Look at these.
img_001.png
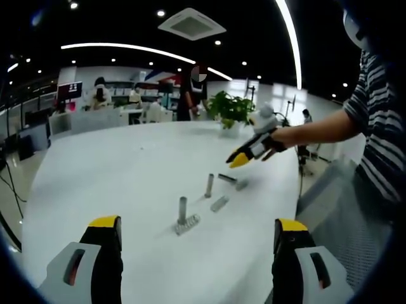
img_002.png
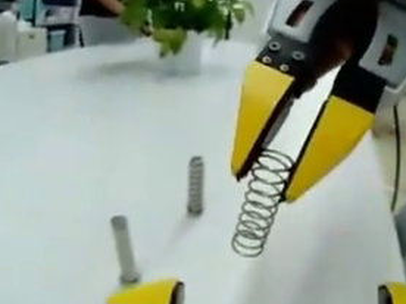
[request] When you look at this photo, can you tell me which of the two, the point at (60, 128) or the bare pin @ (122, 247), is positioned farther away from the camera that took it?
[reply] The point at (60, 128), it's more distant.
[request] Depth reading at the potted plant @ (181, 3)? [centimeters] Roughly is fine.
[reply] I'd say 79 cm.
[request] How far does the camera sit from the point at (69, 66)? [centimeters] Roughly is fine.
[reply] Its depth is about 94 cm.
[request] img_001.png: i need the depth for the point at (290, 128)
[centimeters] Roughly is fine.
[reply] The camera is 30 cm from the point at (290, 128).
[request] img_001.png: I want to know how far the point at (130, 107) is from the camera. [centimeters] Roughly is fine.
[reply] Approximately 298 cm.
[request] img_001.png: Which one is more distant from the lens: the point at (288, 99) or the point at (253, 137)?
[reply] The point at (288, 99) is the more distant one.
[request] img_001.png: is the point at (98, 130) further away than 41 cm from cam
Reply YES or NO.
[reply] YES
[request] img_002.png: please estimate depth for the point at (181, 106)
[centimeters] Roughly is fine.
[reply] Roughly 61 cm.
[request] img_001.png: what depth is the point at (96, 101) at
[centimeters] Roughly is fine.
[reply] I'd say 157 cm.
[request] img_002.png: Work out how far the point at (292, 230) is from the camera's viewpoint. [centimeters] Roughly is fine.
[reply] It's roughly 28 cm from the lens.
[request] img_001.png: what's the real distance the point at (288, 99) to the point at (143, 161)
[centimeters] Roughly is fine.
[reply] ~491 cm
